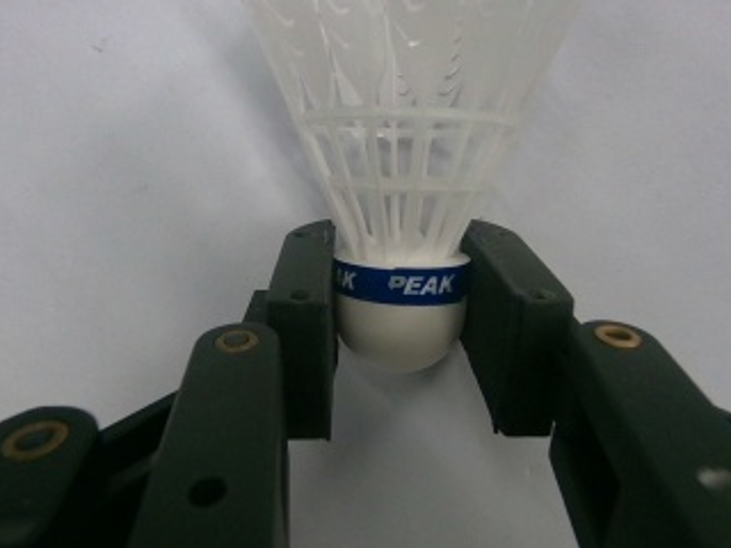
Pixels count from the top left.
Please report the distance between the lens and the shuttlecock at [400, 309].
About 8.2 cm
For this image, determine the depth of the white table at [51, 172].
About 11.1 cm
Estimate the distance between the camera and the surface at [428, 393].
About 10.9 cm
